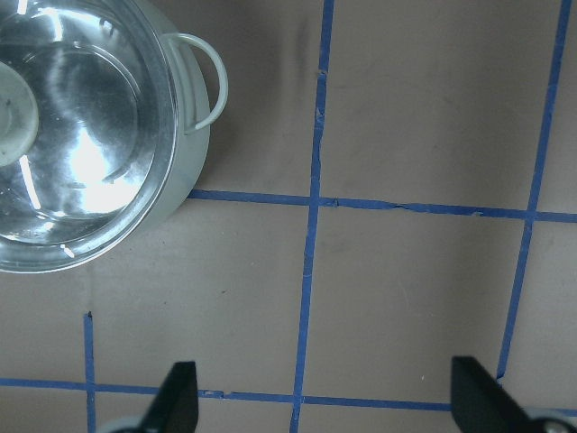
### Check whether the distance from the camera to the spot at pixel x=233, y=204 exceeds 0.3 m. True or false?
True.

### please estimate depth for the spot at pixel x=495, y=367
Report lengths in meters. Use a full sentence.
From where the picture was taken, the spot at pixel x=495, y=367 is about 0.489 m away.

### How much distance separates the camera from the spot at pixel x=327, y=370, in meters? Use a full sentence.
The spot at pixel x=327, y=370 is at a depth of 0.489 m.

